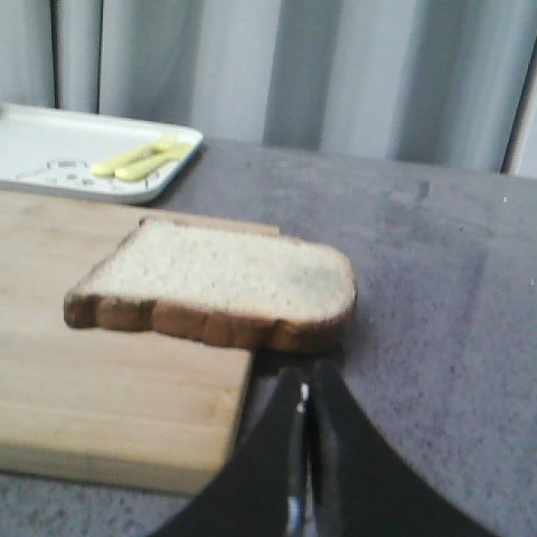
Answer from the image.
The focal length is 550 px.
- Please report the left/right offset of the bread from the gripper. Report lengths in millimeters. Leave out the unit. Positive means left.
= 47
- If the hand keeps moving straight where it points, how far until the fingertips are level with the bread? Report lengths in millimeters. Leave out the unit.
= 167
